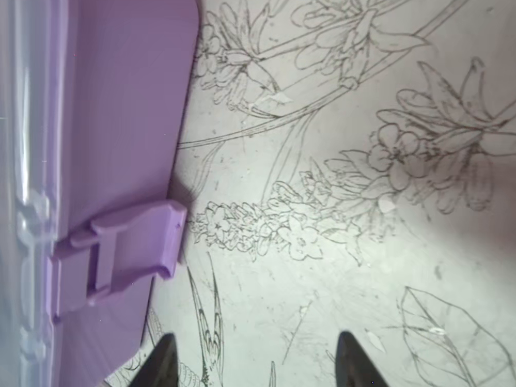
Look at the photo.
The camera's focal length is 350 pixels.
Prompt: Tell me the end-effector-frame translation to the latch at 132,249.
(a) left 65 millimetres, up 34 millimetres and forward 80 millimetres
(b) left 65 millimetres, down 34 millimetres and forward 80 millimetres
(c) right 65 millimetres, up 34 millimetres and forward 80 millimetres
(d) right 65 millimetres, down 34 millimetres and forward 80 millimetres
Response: b

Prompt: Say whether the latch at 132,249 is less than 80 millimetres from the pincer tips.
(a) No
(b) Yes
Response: a

